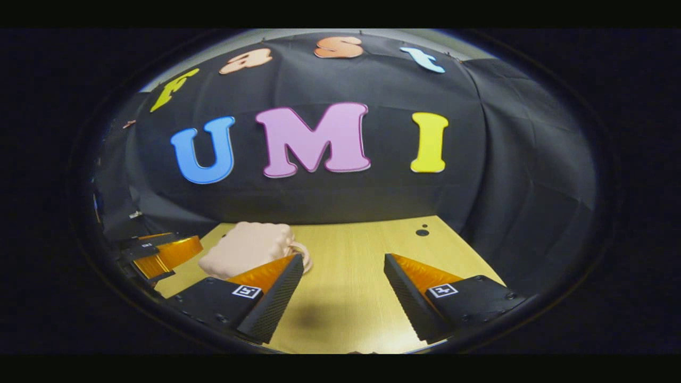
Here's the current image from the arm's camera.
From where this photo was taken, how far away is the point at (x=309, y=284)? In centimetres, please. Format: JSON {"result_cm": 40.4}
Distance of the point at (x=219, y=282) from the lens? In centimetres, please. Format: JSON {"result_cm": 6.6}
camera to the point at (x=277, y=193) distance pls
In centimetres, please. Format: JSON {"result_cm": 57.5}
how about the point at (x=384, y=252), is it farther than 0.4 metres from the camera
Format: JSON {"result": true}
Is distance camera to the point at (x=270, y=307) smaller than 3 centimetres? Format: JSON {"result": false}
